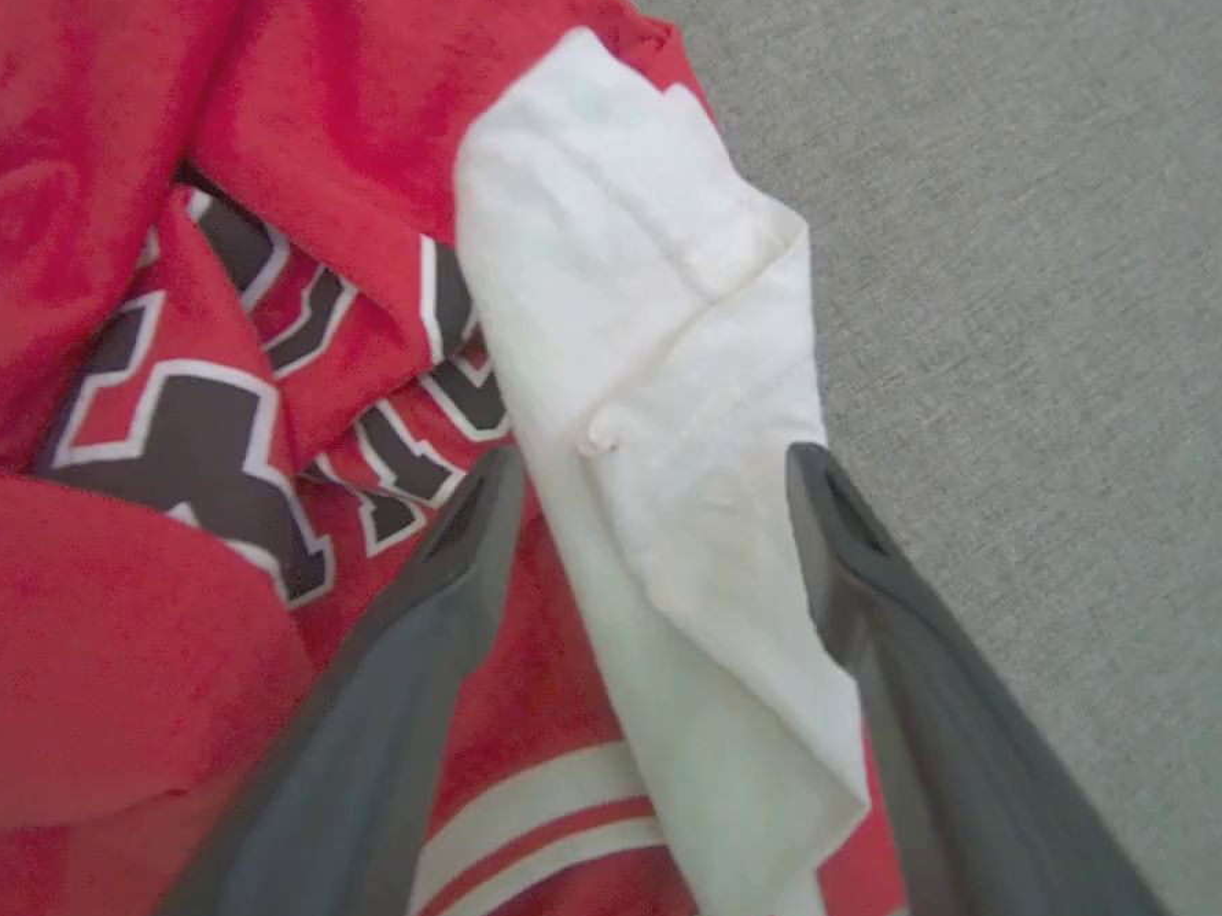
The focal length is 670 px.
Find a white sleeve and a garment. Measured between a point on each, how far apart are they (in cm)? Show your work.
White sleeve: at (633, 258), depth ~ 11.6 cm
Garment: at (151, 334), depth ~ 9.8 cm
Offset in the image plane ~ 7.4 cm
Depth offset = 11.6 - 9.8 = 1.8 cm
Straight-line distance = sqrt(offset in the image plane**2 + depth offset**2) = sqrt(7.4**2 + 1.8**2) = 7.6 cm
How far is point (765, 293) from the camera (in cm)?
11.7
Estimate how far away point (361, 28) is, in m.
0.122
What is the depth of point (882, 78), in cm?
14.8
